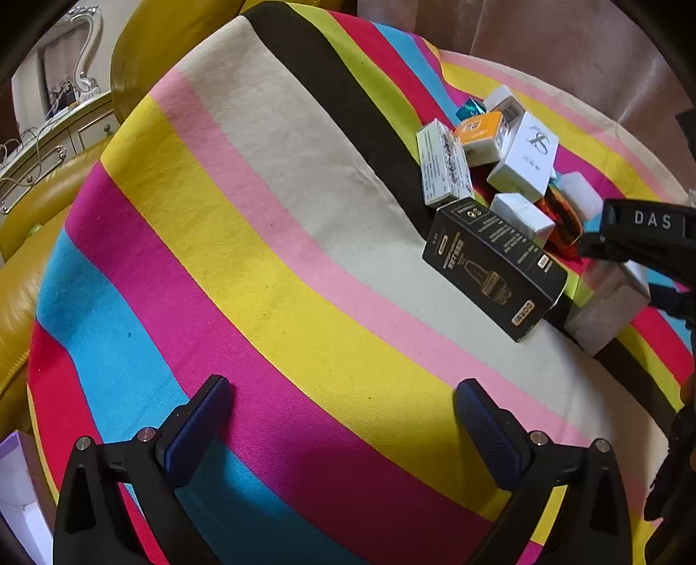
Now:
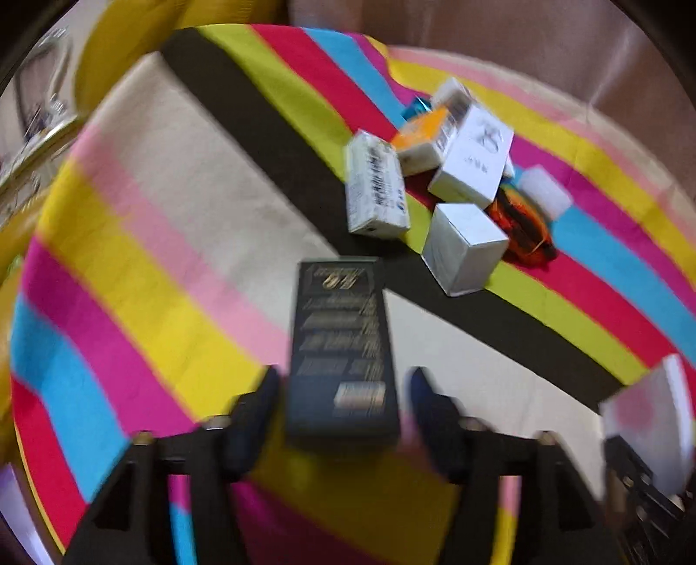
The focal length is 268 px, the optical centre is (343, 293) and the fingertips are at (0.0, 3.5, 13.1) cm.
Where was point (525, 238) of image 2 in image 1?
[566, 232]
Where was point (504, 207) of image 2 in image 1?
[551, 202]
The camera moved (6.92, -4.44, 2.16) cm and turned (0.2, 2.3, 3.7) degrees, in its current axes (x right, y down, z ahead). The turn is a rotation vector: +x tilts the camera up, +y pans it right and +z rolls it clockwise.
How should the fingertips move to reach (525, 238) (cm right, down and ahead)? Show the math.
Match in image 1: (566, 232)
Lens distortion: too large to triangulate
Depth by eye ≈ 17.1 cm
Right of the camera ≈ 14.2 cm
Down from the camera ≈ -4.3 cm
Offset = (right, down, depth) - fingertips = (14.2, -4.3, 17.1) - (0.0, 3.5, 13.1) = (14.2, -7.8, 4.0) cm
If I closed now, would that point be between the fingertips? no
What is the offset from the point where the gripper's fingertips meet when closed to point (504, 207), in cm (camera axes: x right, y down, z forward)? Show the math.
Match in image 1: (551, 202)
Lens distortion: too large to triangulate
Depth by eye ≈ 16.8 cm
Right of the camera ≈ 12.2 cm
Down from the camera ≈ -6.5 cm
Offset = (right, down, depth) - fingertips = (12.2, -6.5, 16.8) - (0.0, 3.5, 13.1) = (12.2, -10.0, 3.7) cm
If I closed now, would that point be between the fingertips? no
